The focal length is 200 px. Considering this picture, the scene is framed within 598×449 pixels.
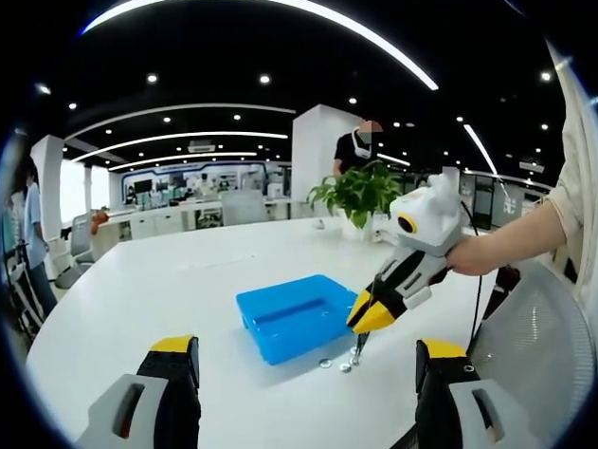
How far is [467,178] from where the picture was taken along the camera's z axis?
4.04 m

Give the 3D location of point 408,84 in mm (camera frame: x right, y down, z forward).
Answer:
(1509, -2069, 2020)

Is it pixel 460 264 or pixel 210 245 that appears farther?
pixel 210 245

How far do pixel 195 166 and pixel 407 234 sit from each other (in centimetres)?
541.3

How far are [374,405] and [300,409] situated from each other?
8.0 centimetres

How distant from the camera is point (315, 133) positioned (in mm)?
2969

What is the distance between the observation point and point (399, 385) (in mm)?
155

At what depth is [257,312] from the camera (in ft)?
0.98

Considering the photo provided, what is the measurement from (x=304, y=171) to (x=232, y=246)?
2784 mm

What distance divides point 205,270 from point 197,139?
5.21 metres

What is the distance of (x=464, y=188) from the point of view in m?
4.15

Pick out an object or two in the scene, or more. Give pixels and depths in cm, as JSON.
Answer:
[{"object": "tweezers", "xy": [361, 343], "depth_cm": 21.3}, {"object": "washers", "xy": [345, 367], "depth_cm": 19.9}]

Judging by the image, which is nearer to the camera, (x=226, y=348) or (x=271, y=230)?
(x=226, y=348)

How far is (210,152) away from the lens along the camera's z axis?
469.9 centimetres

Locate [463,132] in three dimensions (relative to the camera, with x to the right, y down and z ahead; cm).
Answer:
(329.3, -200.8, 272.6)

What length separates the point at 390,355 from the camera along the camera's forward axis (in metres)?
0.21

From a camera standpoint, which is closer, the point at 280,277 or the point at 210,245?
the point at 280,277

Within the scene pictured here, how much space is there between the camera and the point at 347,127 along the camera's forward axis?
3.03 m
